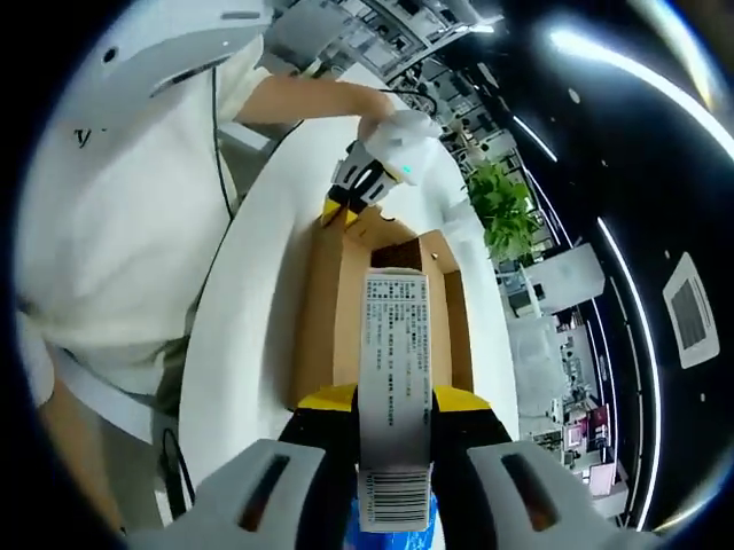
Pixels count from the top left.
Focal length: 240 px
### Measure how far the printed label at <395, 390> and the surface at <463, 375> are from each other. Give it in cm. Leave out the unit.
38.3

### Measure how far the surface at <189, 364> and the surface at <455, 384> are from each other. Give it in cm. Leave out the unit.
41.9

### Measure how far the surface at <350, 159> and the surface at <450, 289> are from each other. Give it in cm. Leave out the unit.
34.3

### Measure how far the surface at <430, 152> and the surface at <369, 107> are from each other. Give it in cm. Leave out the unit.
11.1

